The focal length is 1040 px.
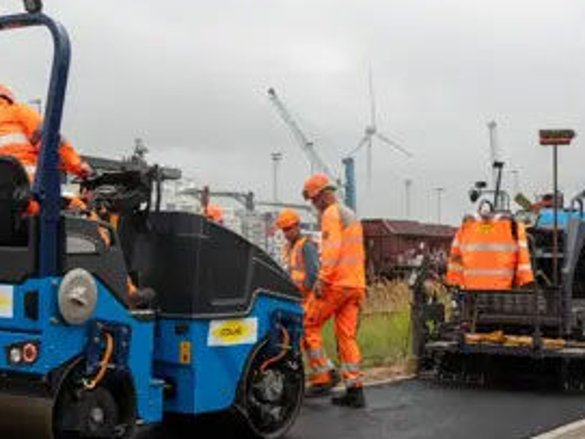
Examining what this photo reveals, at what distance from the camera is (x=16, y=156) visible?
5390 mm

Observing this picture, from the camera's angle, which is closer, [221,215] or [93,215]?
[93,215]

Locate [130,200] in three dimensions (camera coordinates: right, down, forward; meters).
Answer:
(-0.95, -0.11, 6.11)

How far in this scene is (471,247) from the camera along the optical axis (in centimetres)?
1053

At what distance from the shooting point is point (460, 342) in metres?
10.1

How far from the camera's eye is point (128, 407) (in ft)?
18.8

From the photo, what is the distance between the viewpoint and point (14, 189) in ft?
17.2

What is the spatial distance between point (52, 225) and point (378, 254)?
2887 cm

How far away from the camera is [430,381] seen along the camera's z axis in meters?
10.4

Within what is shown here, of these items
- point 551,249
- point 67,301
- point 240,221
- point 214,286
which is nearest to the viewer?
point 67,301

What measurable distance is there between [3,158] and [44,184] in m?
0.28

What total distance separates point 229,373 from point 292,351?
28.3 inches

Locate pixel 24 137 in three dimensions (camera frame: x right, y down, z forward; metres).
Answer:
(-1.40, -0.43, 5.44)

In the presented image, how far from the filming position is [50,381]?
5152 mm

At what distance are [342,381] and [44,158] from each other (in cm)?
464

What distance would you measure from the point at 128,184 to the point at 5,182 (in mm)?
987

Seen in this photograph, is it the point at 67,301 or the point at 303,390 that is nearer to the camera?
the point at 67,301

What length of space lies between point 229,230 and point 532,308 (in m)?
4.49

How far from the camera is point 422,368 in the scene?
420 inches

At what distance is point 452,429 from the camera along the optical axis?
24.7ft

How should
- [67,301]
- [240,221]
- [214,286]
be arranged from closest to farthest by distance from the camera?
[67,301], [214,286], [240,221]

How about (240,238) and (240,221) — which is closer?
(240,238)

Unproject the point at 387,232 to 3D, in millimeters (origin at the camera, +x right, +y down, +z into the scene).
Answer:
(3095, 427, 34014)
